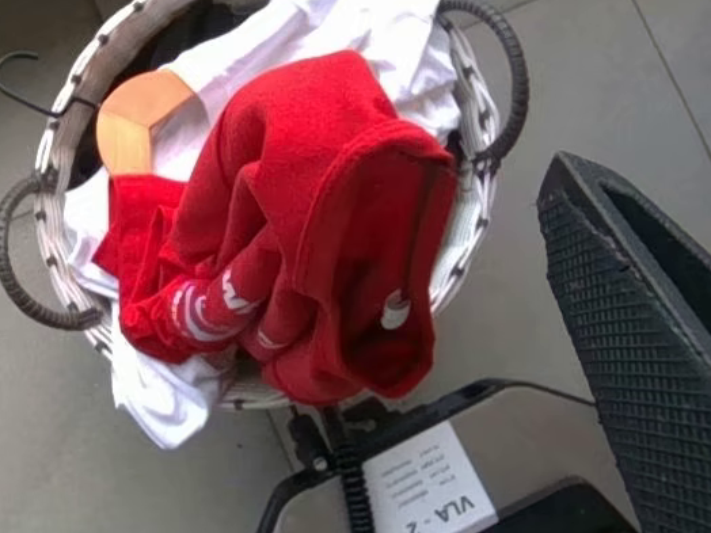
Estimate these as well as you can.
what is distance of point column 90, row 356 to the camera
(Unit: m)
1.038 meters
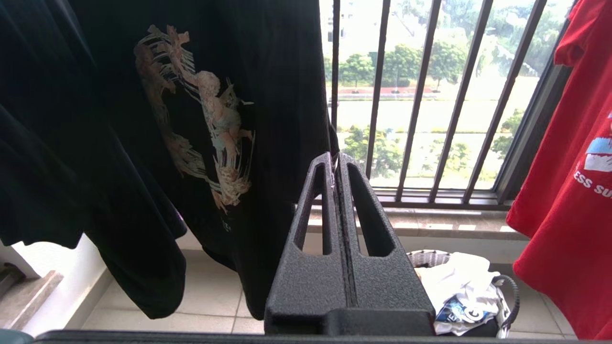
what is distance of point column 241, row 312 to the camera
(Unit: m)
1.294 meters
